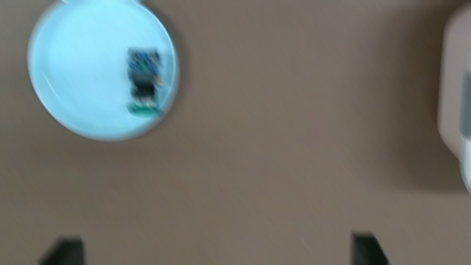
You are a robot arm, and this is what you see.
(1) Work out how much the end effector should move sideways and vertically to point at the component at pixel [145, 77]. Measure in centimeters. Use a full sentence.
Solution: Relative to where the gripper currently aims, the component at pixel [145, 77] lies 11.7cm to the left and 2.2cm up.
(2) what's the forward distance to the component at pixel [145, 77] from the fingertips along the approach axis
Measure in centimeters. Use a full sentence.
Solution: The along-axis distance from the fingertips to the component at pixel [145, 77] works out to 38.9cm.
